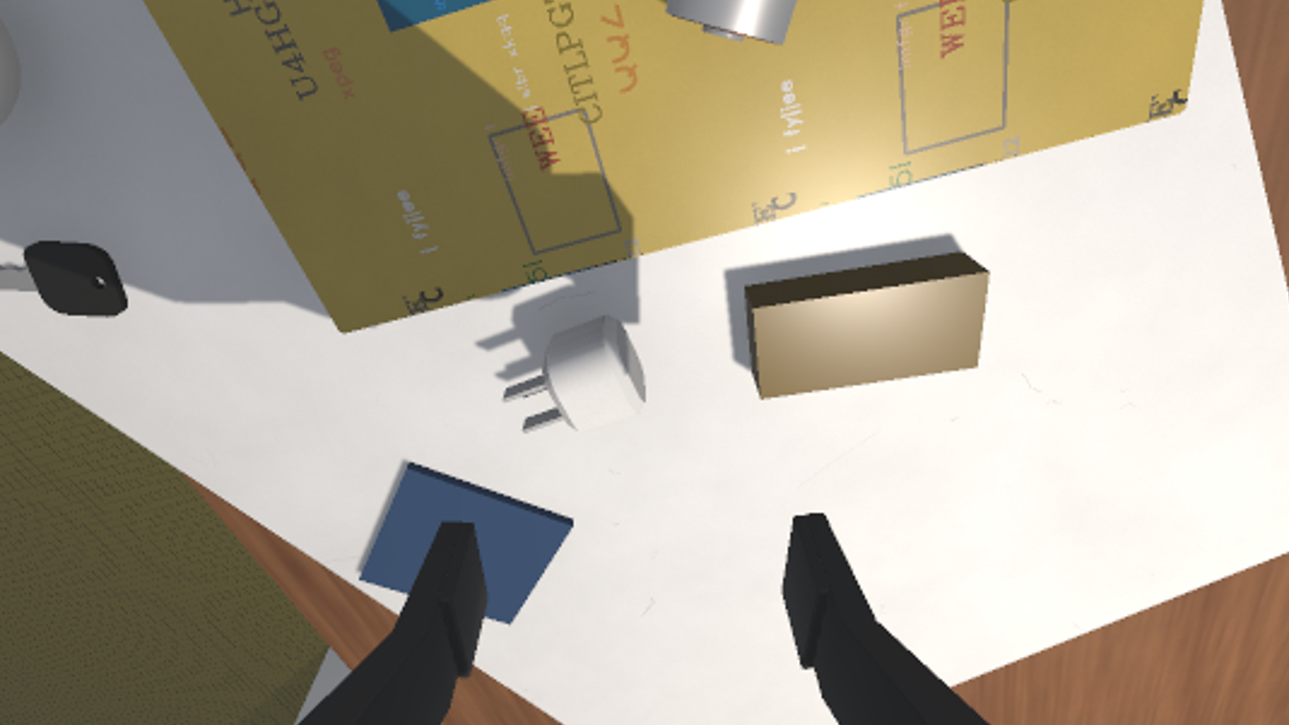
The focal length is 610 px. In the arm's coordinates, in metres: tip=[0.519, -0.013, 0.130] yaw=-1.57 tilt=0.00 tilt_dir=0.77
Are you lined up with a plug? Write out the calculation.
Plug: pixel (586, 379)
Going straight down, the gripper lands at: (633, 411)
Error right in the image ≈ -0.013 m
Error up in the image ≈ 0.012 m
Image right, in the arm's axes = (cos(yaw), sin(yaw)) = (cos(-1.57), sin(-1.57)) = (0.001, -1.000)
Image up, in the arm's axes = (-sin(yaw), cos(yaw)) = (1.000, 0.001)
Move = error right × image right + error up × image up = -0.013 × (0.001, -1.000) + 0.012 × (1.000, 0.001) = (0.012, 0.013) m
Goal = tip + move = (0.519, -0.013) + (0.012, 0.013) = (0.531, 0.000) m
Distance to move = √(0.012² + 0.013²) = 0.018 m
Lined up (within 0.02 m)? 0.018 < 0.02, so yes
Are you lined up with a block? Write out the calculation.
Block: pixel (866, 323)
Going straight down, the gripper lands at: (633, 411)
Error right in the image ≈ 0.070 m
Error up in the image ≈ 0.021 m
Image right, in the arm's axes = (cos(yaw), sin(yaw)) = (cos(-1.57), sin(-1.57)) = (0.001, -1.000)
Image up, in the arm's axes = (-sin(yaw), cos(yaw)) = (1.000, 0.001)
Move = error right × image right + error up × image up = 0.070 × (0.001, -1.000) + 0.021 × (1.000, 0.001) = (0.021, -0.070) m
Goal = tip + move = (0.519, -0.013) + (0.021, -0.070) = (0.540, -0.083) m
Distance to move = √(0.021² + (-0.070)²) = 0.073 m
Lined up (within 0.02 m)? 0.073 ≥ 0.02, so no
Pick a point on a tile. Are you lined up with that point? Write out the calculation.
Tile: pixel (502, 528)
Going straight down, the gripper lands at: (633, 411)
Error right in the image ≈ -0.052 m
Error up in the image ≈ -0.073 m
Image right, in the arm's axes = (cos(yaw), sin(yaw)) = (cos(-1.57), sin(-1.57)) = (0.001, -1.000)
Image up, in the arm's axes = (-sin(yaw), cos(yaw)) = (1.000, 0.001)
Move = error right × image right + error up × image up = -0.052 × (0.001, -1.000) + (-0.073) × (1.000, 0.001) = (-0.073, 0.052) m
Goal = tip + move = (0.519, -0.013) + (-0.073, 0.052) = (0.446, 0.039) m
Distance to move = √((-0.073)² + 0.052²) = 0.090 m
Lined up (within 0.02 m)? 0.090 ≥ 0.02, so no
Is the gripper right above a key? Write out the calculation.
Key: pixel (54, 278)
Going straight down, the gripper lands at: (633, 411)
Error right in the image ≈ -0.173 m
Error up in the image ≈ 0.034 m
Image right, in the arm's axes = (cos(yaw), sin(yaw)) = (cos(-1.57), sin(-1.57)) = (0.001, -1.000)
Image up, in the arm's axes = (-sin(yaw), cos(yaw)) = (1.000, 0.001)
Move = error right × image right + error up × image up = -0.173 × (0.001, -1.000) + 0.034 × (1.000, 0.001) = (0.034, 0.173) m
Goal = tip + move = (0.519, -0.013) + (0.034, 0.173) = (0.553, 0.160) m
Distance to move = √(0.034² + 0.173²) = 0.176 m
Lined up (within 0.02 m)? 0.176 ≥ 0.02, so no
